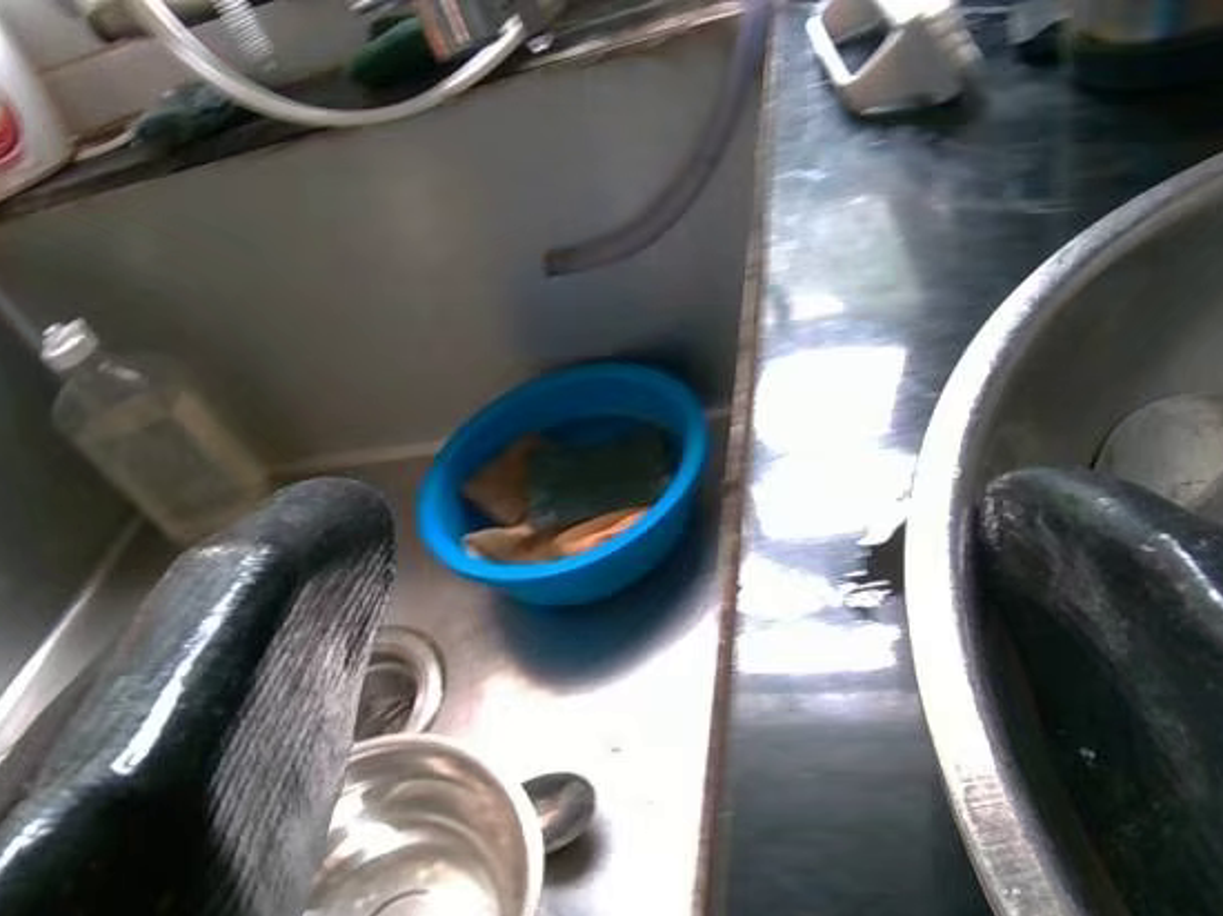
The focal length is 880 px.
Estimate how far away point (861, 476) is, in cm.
14.9
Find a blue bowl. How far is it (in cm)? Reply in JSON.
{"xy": [599, 390], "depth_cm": 50.9}
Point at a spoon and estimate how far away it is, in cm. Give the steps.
Pixel: (563, 799)
Endpoints: (553, 775), (576, 840)
Apparent size = √((576 - 553)² + (840 - 775)²) = 69 px
True size ≈ 3.0 cm
Depth = focal length × true size / apparent size = 880 × 3.0 / 69 = 38.3 cm
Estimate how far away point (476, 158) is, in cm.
43.6
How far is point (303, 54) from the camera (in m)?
0.433
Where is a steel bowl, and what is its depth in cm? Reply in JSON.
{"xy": [1192, 290], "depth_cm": 12.4}
